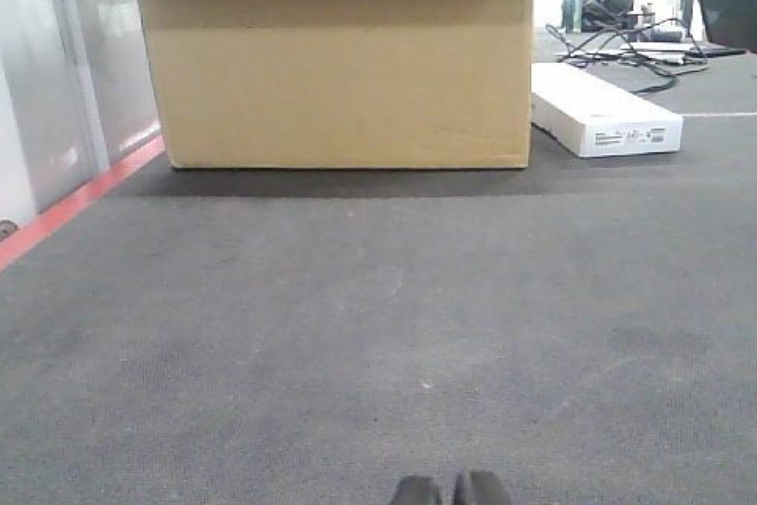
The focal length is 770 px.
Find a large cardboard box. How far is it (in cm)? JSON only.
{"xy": [271, 77], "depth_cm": 92.3}
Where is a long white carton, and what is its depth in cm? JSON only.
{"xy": [599, 119], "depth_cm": 102.6}
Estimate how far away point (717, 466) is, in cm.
40.3
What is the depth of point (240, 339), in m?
0.55
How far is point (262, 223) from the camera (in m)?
0.79
